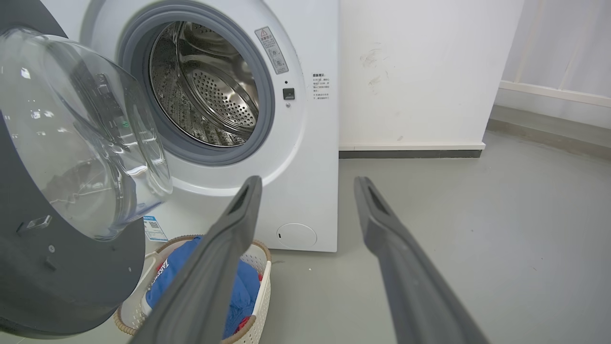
Range to the point at (418,166)?
About 108.0 cm from the camera.
So how far away from us is the point at (527,204) in this picture?
Estimated at 82.0 cm.
Say which is nearer to the lens: the point at (486,181) or the point at (105,232).
It's the point at (105,232).
Is the point at (327,279) nearer to the camera than the point at (438,144), or the other way round?
Pretty sure it's the point at (327,279).
How far is the point at (438,144) to the point at (486,181)?
Just about 24.6 cm.
